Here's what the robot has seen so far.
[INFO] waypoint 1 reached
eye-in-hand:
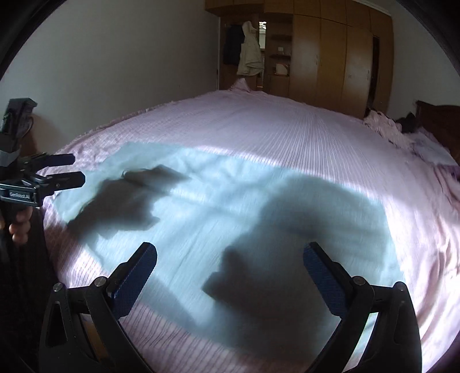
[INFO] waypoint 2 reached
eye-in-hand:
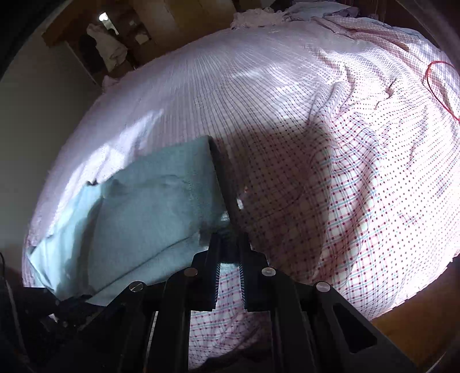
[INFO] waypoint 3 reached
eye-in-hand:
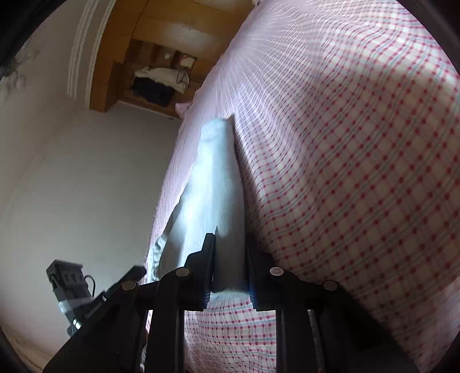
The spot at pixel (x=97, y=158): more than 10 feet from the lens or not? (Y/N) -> N
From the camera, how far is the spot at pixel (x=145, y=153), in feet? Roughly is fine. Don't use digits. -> Eight feet
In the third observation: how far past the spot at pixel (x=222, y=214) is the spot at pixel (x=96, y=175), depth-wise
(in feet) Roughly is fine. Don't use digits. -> Six feet
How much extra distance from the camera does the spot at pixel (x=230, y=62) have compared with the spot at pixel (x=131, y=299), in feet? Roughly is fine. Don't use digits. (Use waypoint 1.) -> Ten feet
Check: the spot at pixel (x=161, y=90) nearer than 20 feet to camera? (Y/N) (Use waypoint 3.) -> Y
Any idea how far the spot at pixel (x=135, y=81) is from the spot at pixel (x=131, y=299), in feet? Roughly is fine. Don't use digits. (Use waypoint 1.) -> Eight feet
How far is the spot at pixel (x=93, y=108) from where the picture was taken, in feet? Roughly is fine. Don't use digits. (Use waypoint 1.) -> Four feet
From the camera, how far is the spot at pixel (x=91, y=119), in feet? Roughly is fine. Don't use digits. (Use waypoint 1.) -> Four feet
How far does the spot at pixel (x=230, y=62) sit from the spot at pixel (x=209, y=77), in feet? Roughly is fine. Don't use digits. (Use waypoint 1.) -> Two feet
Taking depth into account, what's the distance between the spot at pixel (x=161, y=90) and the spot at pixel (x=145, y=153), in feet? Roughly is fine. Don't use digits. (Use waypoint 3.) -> Five feet
